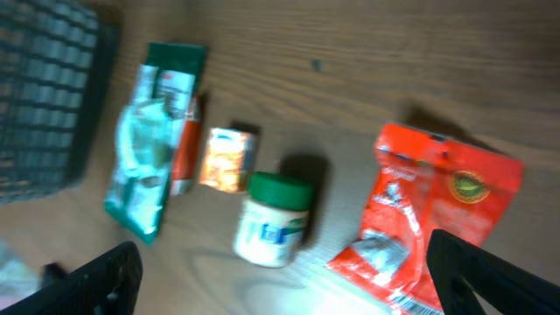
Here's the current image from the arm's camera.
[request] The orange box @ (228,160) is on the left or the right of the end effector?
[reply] left
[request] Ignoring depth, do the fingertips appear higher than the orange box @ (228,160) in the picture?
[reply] no
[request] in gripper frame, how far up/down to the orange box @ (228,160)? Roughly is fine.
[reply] 8 cm down
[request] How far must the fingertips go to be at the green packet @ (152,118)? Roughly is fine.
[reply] 37 cm
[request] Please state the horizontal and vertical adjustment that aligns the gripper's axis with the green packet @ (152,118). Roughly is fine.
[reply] 18 cm to the left, 5 cm down
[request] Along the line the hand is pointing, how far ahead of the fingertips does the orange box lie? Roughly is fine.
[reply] 24 cm
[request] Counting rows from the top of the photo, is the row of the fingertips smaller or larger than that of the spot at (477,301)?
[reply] smaller
